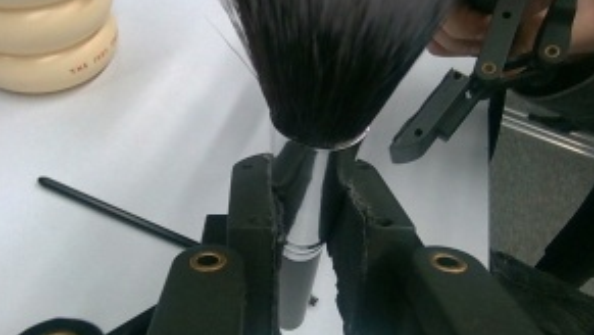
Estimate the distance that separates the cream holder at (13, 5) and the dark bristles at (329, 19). Roughly 23.1 cm.
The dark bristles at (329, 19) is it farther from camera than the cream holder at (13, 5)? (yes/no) No.
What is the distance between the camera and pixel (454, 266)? The camera is 7.4 cm from pixel (454, 266).
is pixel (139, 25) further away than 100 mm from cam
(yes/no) Yes.
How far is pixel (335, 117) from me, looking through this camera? Around 7.6 cm.
